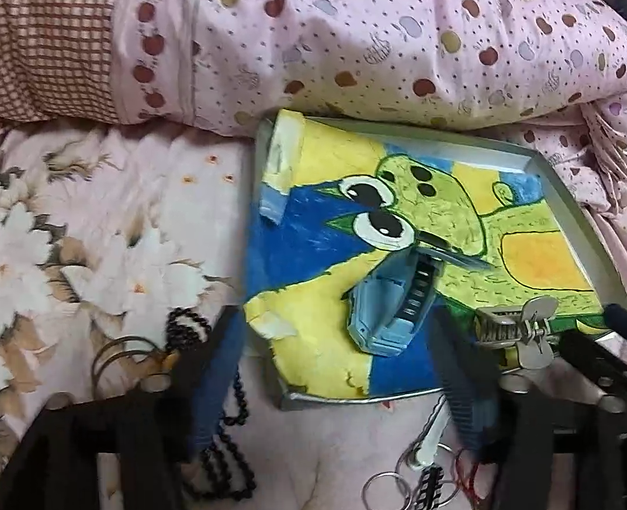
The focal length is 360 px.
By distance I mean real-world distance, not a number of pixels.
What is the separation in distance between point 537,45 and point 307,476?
380 mm

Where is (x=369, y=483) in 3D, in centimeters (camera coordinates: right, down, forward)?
(2.9, 13.0, 17.2)

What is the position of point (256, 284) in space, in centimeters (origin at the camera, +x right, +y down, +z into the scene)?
(-3.0, 1.6, 18.9)

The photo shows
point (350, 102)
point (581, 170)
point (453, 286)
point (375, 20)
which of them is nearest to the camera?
point (375, 20)

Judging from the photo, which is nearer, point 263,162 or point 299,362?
point 299,362

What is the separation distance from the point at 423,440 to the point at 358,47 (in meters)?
0.267

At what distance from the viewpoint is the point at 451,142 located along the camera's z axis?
1.175ft

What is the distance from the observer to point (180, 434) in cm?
6.9

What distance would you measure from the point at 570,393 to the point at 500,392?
238 mm

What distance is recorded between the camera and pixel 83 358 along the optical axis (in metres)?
0.174

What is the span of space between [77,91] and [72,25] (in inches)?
2.46

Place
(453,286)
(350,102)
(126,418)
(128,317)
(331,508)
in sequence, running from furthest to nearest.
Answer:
(350,102) > (453,286) > (128,317) > (331,508) > (126,418)

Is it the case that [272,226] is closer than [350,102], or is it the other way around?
[272,226]

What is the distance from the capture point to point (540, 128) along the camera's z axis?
39.4 cm

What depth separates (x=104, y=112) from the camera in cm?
26.1

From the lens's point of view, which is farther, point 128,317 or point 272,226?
point 272,226

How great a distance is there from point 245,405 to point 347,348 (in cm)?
7.3

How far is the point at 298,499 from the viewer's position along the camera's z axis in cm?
16.0

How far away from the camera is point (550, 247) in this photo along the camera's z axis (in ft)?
1.062

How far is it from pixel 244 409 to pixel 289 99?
0.234m

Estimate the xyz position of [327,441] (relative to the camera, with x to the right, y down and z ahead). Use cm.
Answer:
(0.7, 10.6, 18.5)

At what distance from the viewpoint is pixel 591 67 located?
0.248 meters

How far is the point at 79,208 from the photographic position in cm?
23.7
